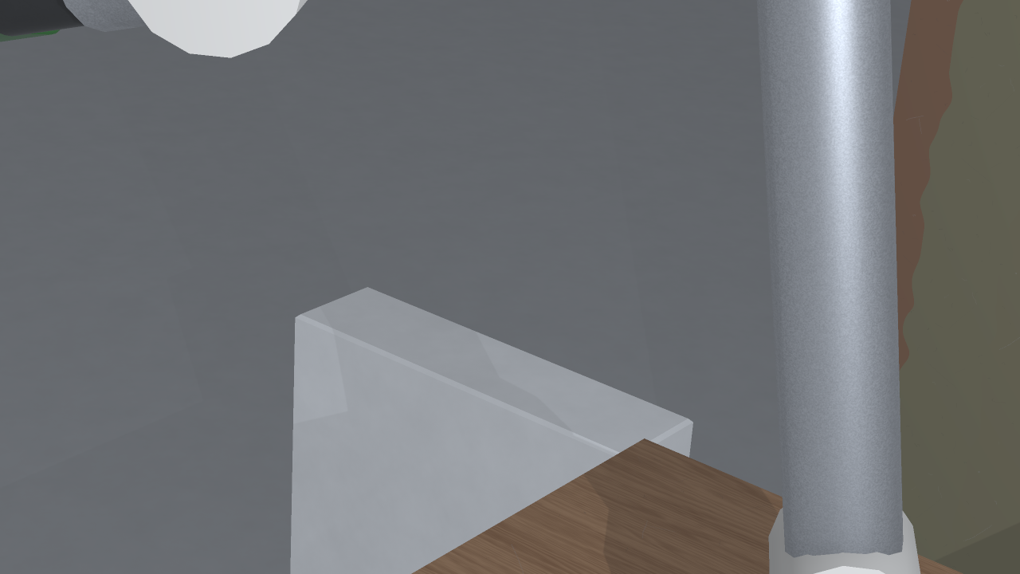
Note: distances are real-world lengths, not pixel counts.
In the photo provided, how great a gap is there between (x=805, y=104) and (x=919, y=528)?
2.624ft

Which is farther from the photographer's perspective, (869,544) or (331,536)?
(331,536)

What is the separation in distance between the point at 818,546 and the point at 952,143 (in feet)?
1.977

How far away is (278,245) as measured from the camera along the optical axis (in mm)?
3409

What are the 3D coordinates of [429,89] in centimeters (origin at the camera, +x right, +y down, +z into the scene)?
(-18.3, -44.5, 428.0)

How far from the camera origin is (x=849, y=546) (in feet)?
2.838

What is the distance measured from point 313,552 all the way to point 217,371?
2.819 feet

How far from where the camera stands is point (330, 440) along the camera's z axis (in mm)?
2054

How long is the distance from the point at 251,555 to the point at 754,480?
0.741 metres

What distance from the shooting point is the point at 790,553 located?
0.889 m

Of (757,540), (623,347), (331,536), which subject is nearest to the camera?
(757,540)

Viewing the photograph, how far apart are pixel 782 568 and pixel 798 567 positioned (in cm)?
1.4

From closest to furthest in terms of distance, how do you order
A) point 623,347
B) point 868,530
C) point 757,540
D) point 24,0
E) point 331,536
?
point 24,0 < point 868,530 < point 757,540 < point 331,536 < point 623,347

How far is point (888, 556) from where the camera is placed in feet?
2.861

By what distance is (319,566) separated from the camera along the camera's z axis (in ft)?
6.979

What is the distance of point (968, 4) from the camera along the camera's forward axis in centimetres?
135.8

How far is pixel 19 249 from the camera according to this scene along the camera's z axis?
10.882 feet

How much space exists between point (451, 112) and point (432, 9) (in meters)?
0.821

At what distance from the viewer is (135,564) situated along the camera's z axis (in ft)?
7.963

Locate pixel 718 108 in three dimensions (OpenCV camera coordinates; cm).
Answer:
(47.1, -40.3, 428.5)

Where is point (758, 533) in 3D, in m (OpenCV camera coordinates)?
(0.150, 0.149, 1.145)

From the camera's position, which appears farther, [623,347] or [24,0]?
[623,347]
